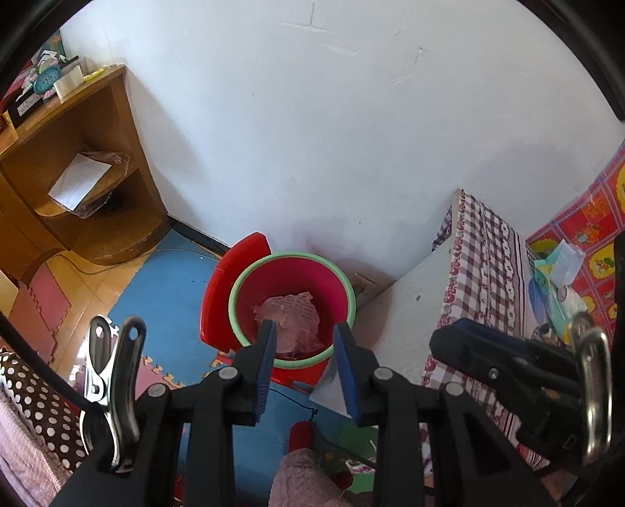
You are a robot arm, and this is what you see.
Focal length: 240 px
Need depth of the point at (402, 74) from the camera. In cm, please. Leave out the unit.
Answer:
22.5
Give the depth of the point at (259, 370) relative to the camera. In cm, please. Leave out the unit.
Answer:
8.3
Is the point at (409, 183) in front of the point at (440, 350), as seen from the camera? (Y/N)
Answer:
N
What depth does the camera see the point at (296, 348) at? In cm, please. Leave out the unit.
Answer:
61.3
